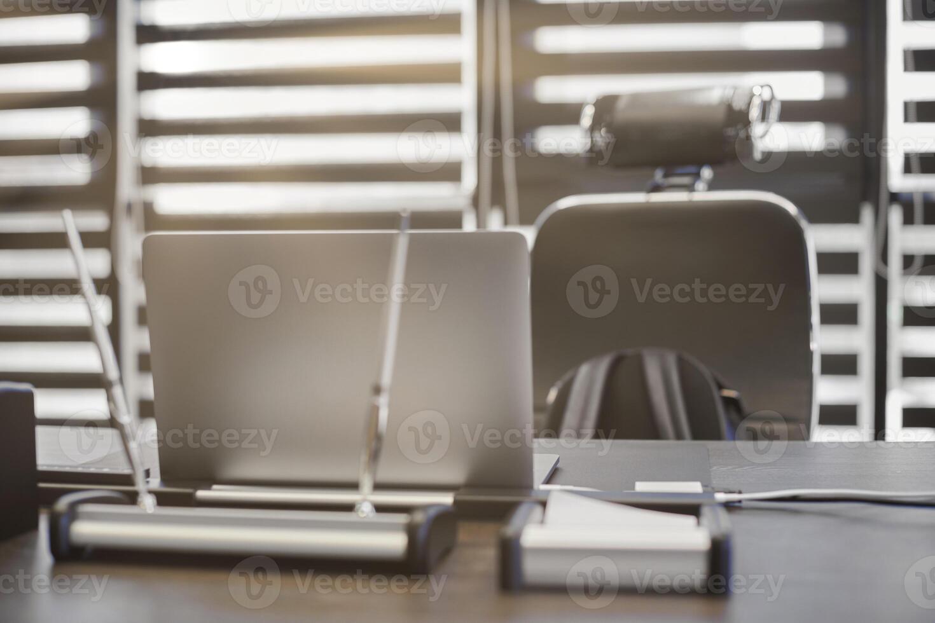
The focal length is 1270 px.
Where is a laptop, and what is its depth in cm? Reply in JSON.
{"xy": [320, 358], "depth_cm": 106.6}
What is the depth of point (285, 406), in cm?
106.9
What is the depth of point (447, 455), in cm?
105.7
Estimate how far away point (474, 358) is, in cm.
104.5
